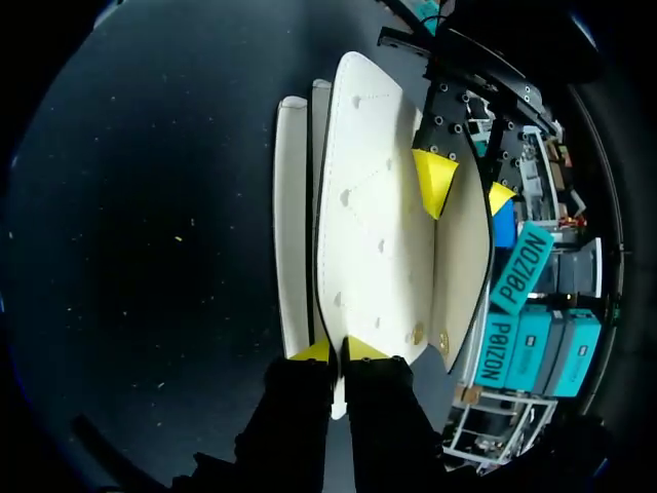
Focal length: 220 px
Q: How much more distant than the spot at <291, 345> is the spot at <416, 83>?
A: About 0.153 metres.
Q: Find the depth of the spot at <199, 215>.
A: Close to 0.089 metres.
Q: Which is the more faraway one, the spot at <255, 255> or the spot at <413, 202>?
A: I'd go with the spot at <413, 202>.
